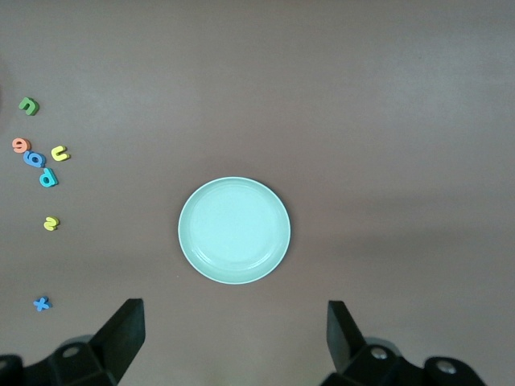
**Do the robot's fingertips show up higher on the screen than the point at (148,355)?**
yes

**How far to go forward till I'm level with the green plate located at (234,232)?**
approximately 40.6cm

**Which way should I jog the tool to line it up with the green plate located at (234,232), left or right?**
left

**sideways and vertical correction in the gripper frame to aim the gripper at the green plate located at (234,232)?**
left: 3.1cm and down: 5.7cm

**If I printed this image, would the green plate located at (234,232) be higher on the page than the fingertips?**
yes

